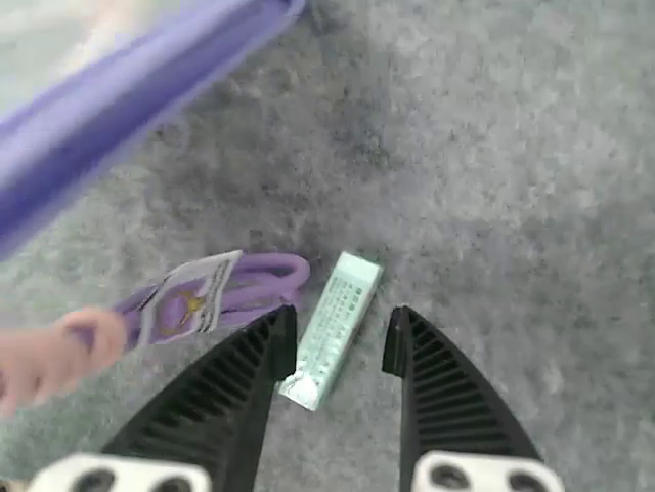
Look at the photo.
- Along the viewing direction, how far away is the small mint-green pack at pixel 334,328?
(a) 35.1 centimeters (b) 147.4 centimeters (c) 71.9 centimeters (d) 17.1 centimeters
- d
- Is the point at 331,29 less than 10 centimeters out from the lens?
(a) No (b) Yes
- a
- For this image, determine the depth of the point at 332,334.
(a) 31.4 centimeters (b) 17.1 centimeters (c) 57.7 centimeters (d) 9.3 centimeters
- b
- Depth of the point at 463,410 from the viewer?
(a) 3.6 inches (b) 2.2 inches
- a
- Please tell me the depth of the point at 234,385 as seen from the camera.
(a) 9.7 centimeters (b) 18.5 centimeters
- a
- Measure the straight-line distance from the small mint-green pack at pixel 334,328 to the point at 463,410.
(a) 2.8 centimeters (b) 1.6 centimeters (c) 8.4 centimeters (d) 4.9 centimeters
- c
